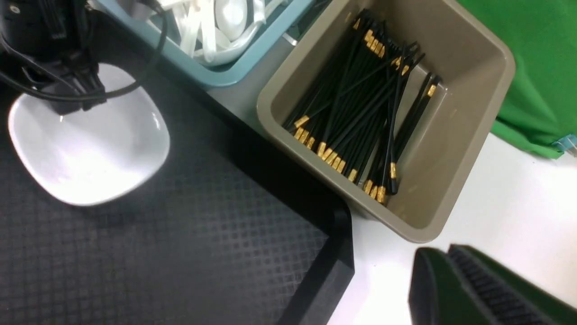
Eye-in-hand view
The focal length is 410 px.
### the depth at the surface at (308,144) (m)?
0.478 meters

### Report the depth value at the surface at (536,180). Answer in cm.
59.4 centimeters

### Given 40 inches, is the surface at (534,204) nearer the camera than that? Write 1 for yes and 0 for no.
1

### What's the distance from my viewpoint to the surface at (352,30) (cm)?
54.2 centimeters

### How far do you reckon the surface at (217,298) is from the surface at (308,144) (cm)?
19.6 centimeters

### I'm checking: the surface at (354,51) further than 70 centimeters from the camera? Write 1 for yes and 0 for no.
0

